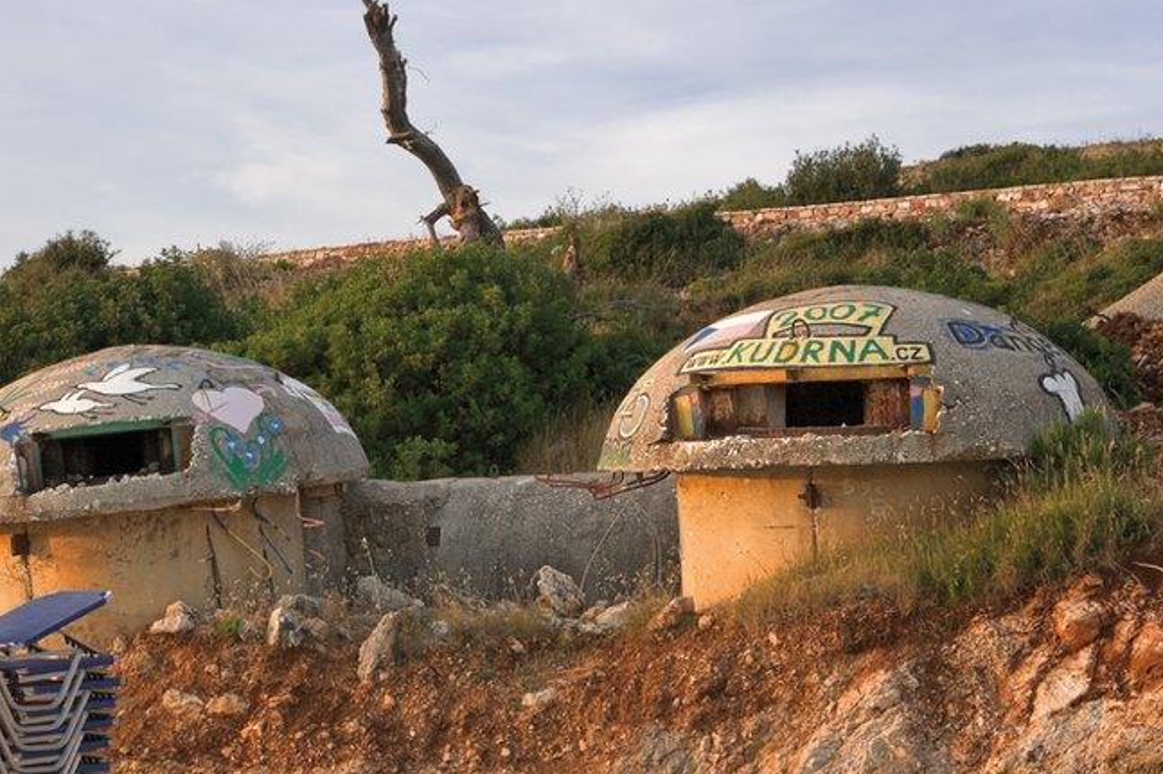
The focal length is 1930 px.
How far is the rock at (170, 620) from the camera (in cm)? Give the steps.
Endpoints: (150, 624), (199, 624)
Real span ≈ 29.5 cm
Apparent span = 199 - 150 = 49 px
Depth = focal length * real span / apparent span = 1930 * 29.5 / 49 = 1161.9 cm
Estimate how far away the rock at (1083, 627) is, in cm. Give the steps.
Endpoints: (1052, 623), (1107, 623)
Real span ≈ 25.8 cm
Apparent span = 1107 - 1052 = 55 px
Depth = focal length * real span / apparent span = 1930 * 25.8 / 55 = 905.3 cm
